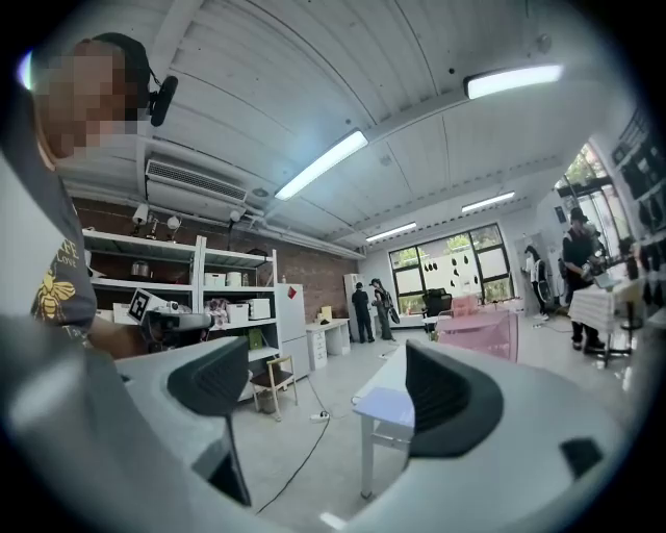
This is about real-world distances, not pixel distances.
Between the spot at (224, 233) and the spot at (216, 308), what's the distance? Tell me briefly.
About 4.0 feet apart.

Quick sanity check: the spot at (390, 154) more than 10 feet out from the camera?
no

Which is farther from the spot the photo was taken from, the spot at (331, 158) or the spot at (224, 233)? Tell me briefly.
My answer is the spot at (224, 233).

